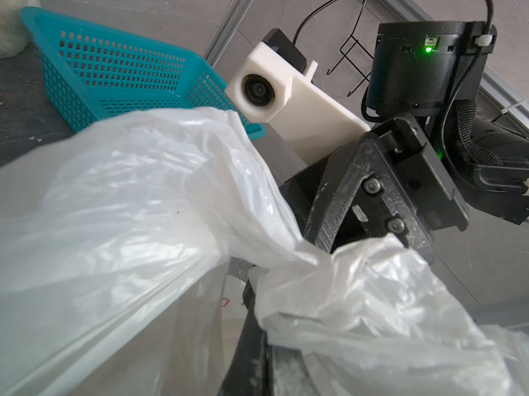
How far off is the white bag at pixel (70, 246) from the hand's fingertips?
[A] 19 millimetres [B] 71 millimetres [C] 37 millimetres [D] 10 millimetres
[B] 71 millimetres

